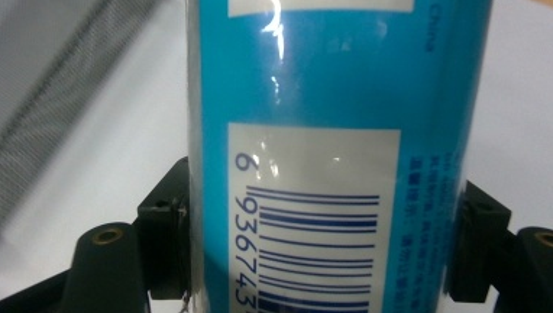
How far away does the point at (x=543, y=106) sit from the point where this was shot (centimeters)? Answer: 23 cm, roughly.
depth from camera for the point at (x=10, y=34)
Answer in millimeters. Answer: I'd estimate 315 mm.
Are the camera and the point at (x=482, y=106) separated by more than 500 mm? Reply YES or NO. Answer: NO.
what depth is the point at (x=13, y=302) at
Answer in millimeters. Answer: 59 mm or so.
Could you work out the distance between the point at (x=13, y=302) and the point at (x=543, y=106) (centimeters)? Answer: Around 31 cm.
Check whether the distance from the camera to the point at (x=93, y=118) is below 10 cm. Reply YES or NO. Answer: NO.
